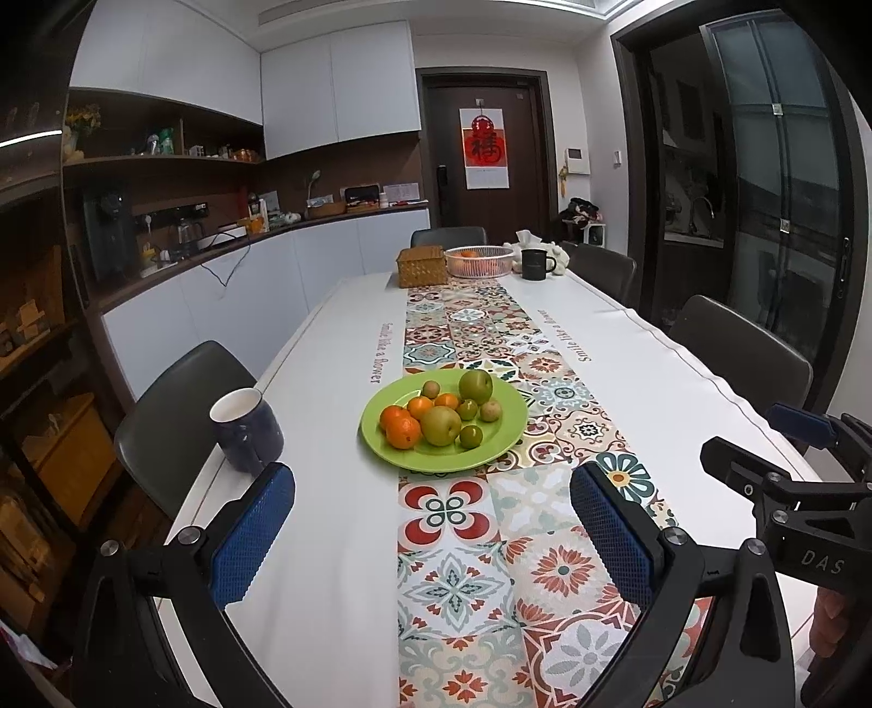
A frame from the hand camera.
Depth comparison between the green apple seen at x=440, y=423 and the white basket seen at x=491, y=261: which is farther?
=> the white basket
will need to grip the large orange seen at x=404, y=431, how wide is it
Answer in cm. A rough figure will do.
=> ~4 cm
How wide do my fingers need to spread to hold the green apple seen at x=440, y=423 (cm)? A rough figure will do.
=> ~5 cm
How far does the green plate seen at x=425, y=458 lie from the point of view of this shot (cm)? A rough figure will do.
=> ~38 cm
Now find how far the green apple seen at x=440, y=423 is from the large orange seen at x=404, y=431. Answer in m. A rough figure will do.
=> ~0.04 m
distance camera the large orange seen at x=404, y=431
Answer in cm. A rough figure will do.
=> ~38 cm
